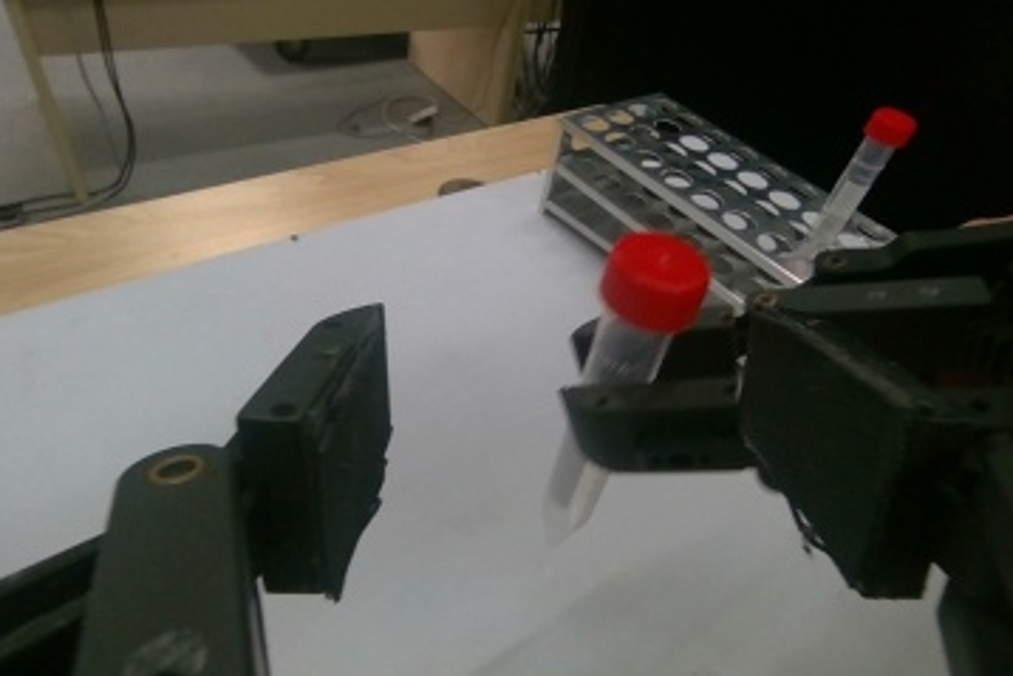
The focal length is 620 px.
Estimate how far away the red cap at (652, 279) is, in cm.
12.2
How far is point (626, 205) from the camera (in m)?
0.389
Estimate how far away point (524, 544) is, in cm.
26.2
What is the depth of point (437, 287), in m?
0.370
